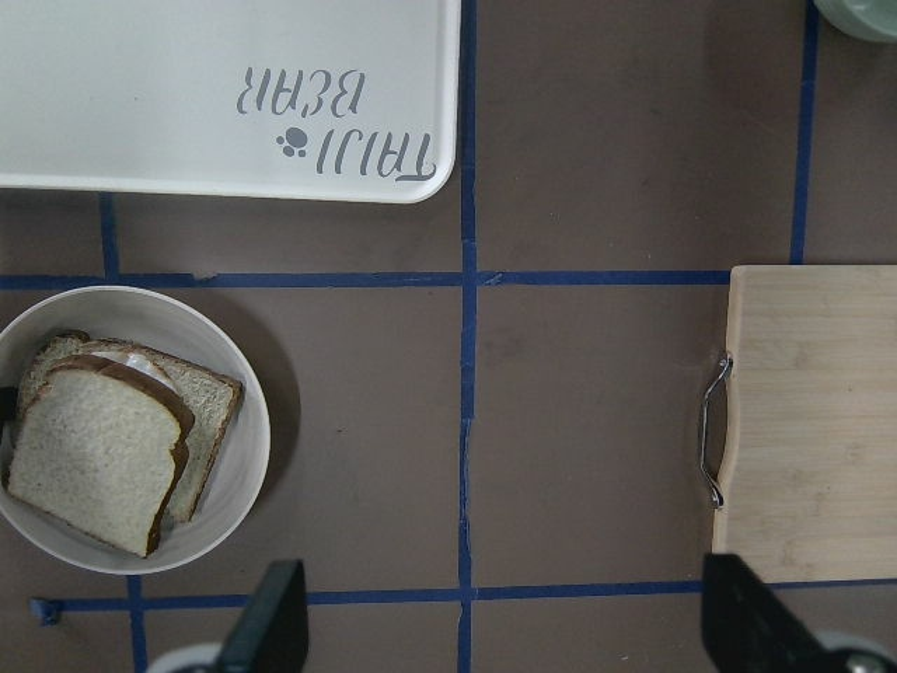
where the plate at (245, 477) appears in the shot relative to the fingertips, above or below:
Above.
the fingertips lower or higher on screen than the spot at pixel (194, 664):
Higher.
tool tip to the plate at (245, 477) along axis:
291 millimetres.
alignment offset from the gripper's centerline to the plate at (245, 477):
157 millimetres left and 68 millimetres down.
